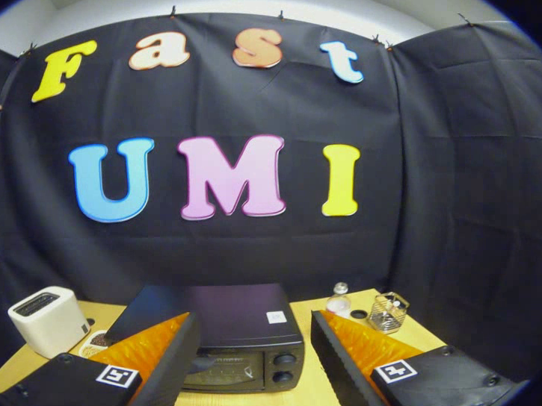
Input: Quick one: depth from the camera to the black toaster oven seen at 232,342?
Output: 293 mm
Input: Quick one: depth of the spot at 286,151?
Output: 847 mm
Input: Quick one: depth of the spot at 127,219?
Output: 706 mm
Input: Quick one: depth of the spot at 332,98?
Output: 890 mm
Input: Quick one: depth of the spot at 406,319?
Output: 556 mm
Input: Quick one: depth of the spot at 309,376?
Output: 386 mm
